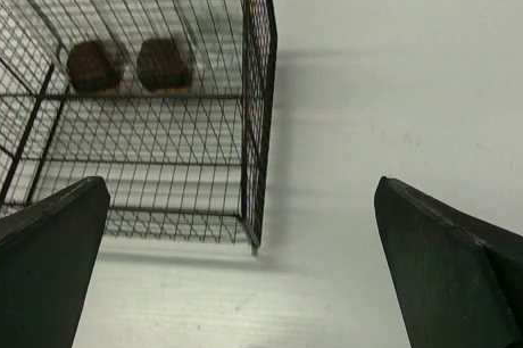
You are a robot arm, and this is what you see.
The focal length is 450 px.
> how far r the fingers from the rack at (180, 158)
Roughly 0.314 m.
